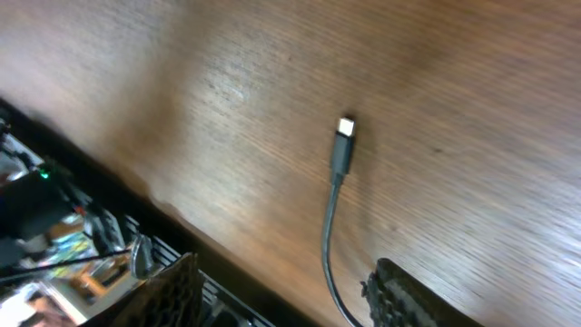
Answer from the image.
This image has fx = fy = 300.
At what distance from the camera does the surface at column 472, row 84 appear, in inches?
approx. 4.0 in
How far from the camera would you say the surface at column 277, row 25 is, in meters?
approx. 0.129 m
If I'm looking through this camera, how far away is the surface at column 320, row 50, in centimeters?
approx. 12.4 cm
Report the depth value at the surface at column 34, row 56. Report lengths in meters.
approx. 0.267 m
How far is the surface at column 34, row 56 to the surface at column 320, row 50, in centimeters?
approx. 28.8 cm
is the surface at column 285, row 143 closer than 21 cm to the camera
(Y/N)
Y
